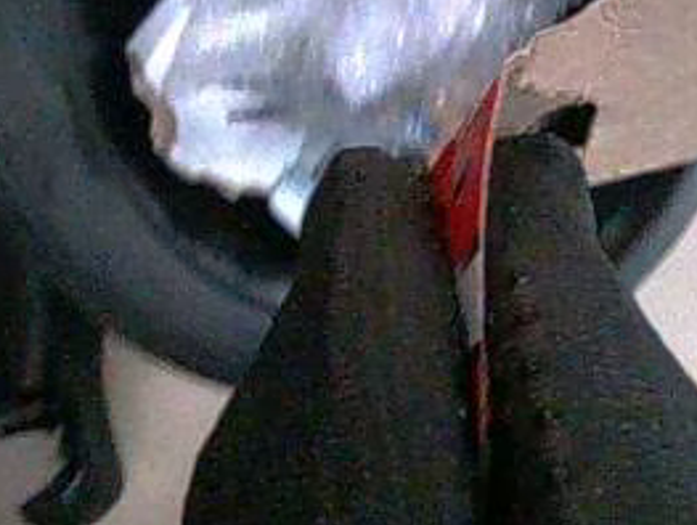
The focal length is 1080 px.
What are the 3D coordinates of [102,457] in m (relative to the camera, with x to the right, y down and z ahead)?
(-0.133, 0.103, 0.599)

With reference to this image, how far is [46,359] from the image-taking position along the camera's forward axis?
1.910 feet

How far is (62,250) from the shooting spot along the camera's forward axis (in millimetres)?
353

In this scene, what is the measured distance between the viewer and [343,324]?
6.9 centimetres

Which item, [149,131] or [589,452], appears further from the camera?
[149,131]

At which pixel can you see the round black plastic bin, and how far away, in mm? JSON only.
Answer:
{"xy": [19, 54], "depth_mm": 372}

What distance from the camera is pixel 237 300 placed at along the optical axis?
0.399m

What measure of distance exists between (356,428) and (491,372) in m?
0.013

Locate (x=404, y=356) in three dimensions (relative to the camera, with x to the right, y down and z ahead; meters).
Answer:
(0.004, 0.006, 0.068)

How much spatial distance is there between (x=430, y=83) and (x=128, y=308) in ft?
0.473

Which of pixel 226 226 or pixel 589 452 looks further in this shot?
pixel 226 226

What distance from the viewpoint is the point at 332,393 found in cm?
6.4

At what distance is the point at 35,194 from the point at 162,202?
79mm

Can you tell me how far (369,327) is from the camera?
0.069 metres

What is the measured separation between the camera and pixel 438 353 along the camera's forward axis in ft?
0.230

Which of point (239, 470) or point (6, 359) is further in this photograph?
point (6, 359)

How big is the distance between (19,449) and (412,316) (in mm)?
476

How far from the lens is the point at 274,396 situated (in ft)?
0.223
